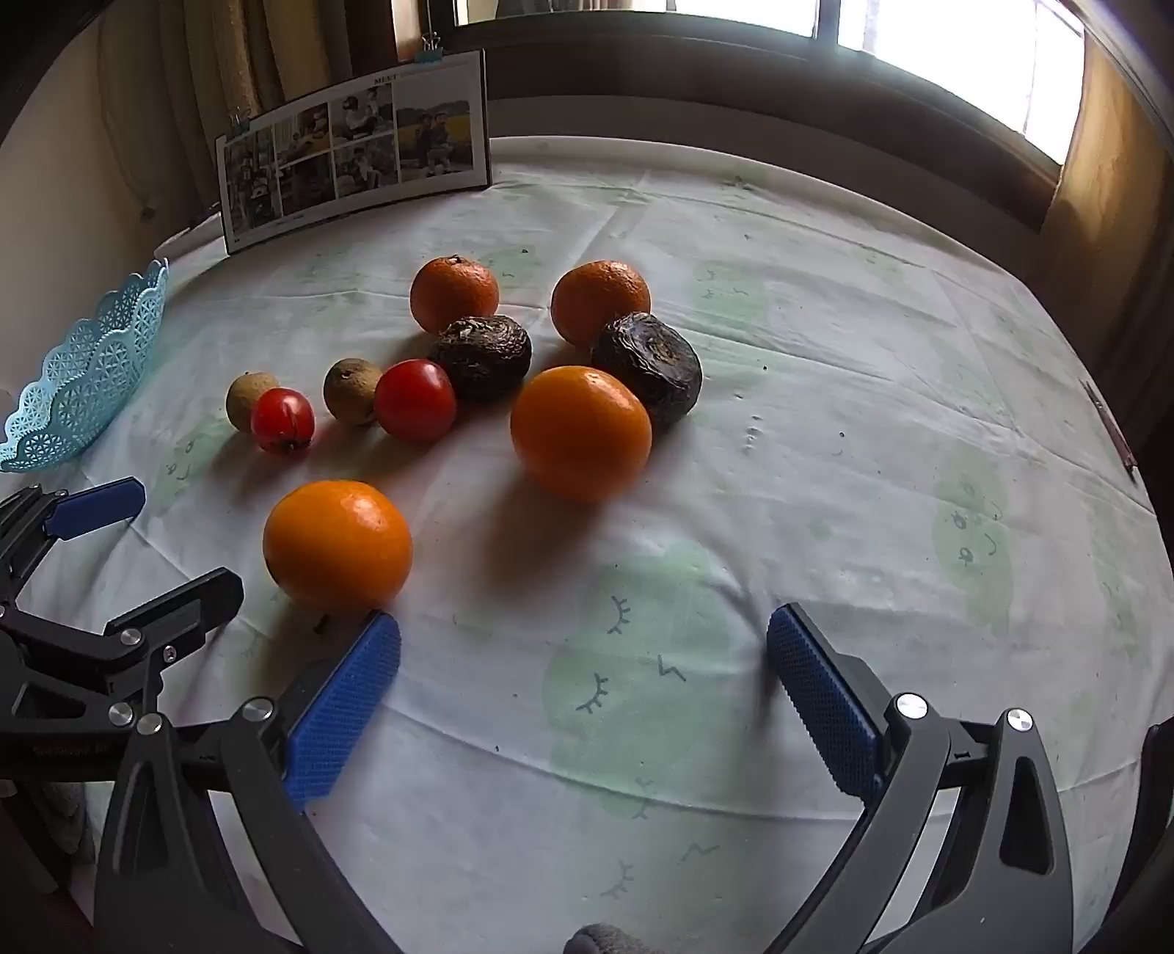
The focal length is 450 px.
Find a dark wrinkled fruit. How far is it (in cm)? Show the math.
Position in the image: (637, 349)
Opposite edges: (609, 322), (692, 407)
Span in the image = √((692 - 609)² + (407 - 322)²) = 119 px
Actual span ≈ 3.9 cm
Depth = focal length · actual span / span in the image = 450 · 3.9 / 119 = 14.7 cm
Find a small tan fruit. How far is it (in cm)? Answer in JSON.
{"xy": [250, 385], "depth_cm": 14.6}
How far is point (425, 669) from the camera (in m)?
0.107
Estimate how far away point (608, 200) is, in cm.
28.6
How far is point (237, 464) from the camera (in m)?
0.149
